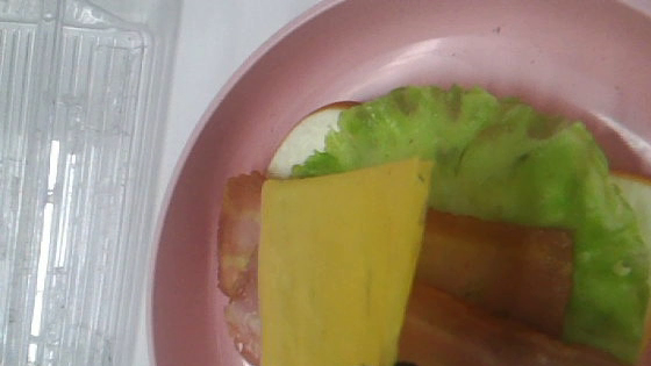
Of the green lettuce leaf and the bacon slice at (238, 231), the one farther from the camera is the bacon slice.
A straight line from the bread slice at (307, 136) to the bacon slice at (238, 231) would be 4.0 cm long.
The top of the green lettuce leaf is 3.2 cm above the table.
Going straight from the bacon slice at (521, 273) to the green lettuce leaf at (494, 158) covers 3.3 cm.
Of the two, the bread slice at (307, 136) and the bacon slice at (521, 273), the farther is the bread slice.
